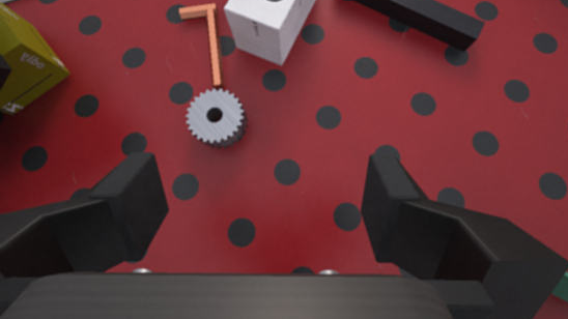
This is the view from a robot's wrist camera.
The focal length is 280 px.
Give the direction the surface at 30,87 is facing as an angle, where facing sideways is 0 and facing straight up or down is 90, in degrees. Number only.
0
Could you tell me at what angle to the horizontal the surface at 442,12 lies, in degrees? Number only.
0
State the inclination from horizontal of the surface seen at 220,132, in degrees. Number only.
0
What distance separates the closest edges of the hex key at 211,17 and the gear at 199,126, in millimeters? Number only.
7
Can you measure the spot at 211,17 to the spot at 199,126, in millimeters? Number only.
82
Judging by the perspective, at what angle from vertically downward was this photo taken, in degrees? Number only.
11
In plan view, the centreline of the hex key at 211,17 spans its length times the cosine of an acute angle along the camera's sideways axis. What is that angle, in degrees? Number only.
81
